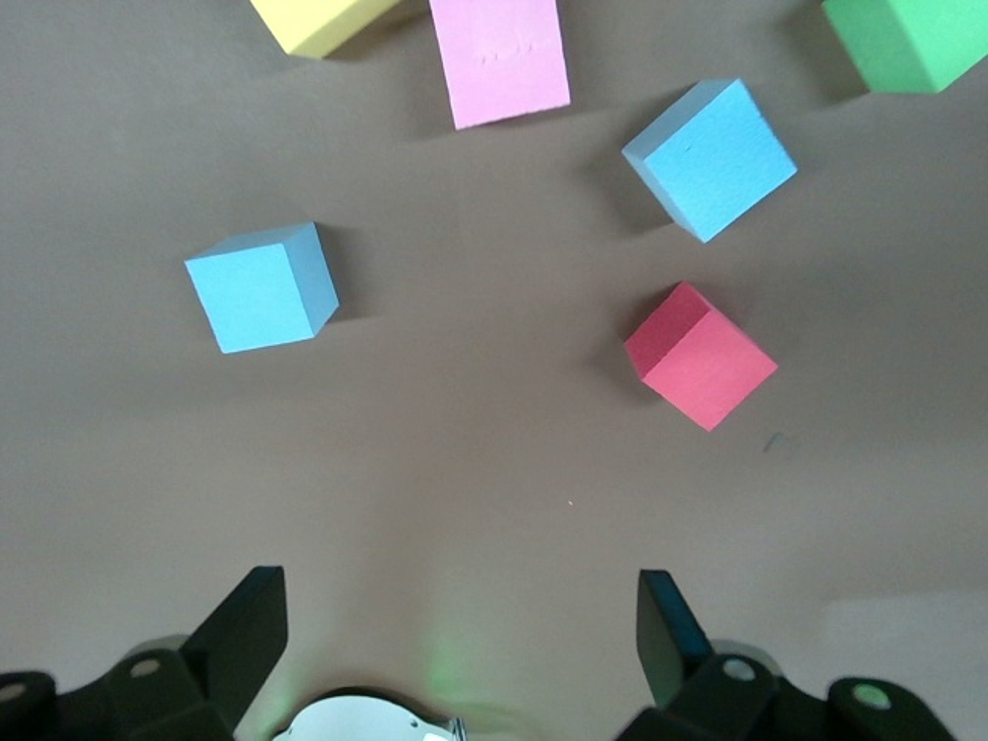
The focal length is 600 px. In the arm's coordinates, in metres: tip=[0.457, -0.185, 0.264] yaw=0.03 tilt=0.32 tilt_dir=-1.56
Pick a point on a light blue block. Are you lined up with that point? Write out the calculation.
Light blue block: pixel (260, 287)
Where the gripper would land: (484, 309)
Error right in the image: about -0.128 m
Error up in the image: about 0.035 m
Image right, in the arm's axes = (cos(yaw), sin(yaw)) = (cos(0.03), sin(0.03)) = (1.000, 0.030)
Image up, in the arm's axes = (-sin(yaw), cos(yaw)) = (-0.030, 1.000)
Move = error right * image right + error up * image up = -0.128 * (1.000, 0.030) + 0.035 * (-0.030, 1.000) = (-0.129, 0.031) m
Target = tip + move = (0.457, -0.185) + (-0.129, 0.031) = (0.328, -0.154) m
Distance to move = sqrt((-0.129)^2 + 0.031^2) = 0.133 m
Lined up (within 0.02 m)? 0.133 >= 0.02, so no
